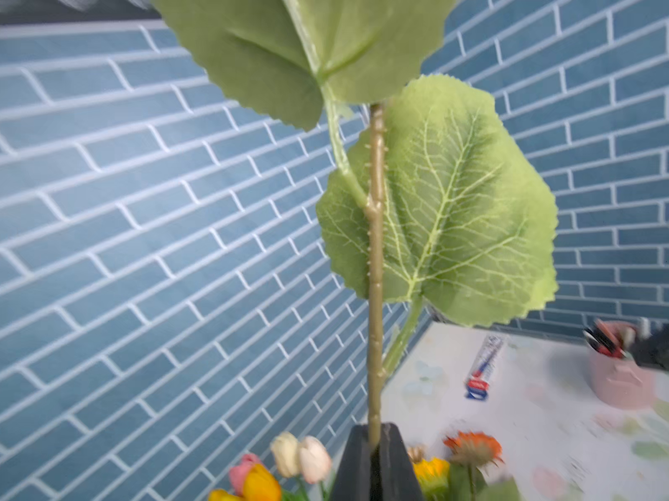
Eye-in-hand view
A hand reaching in from which edge of the photo is less likely to knock the orange sunflower, right or left?
left
Is it false that the orange sunflower is closer to the camera than the broad serrated leaf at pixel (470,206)?
yes
Should a centred tool travel towards or away from the right side of the frame to grab the orange sunflower?
towards
Reading the picture upward from its lower edge, which comes last, the orange sunflower or the broad serrated leaf?
the broad serrated leaf
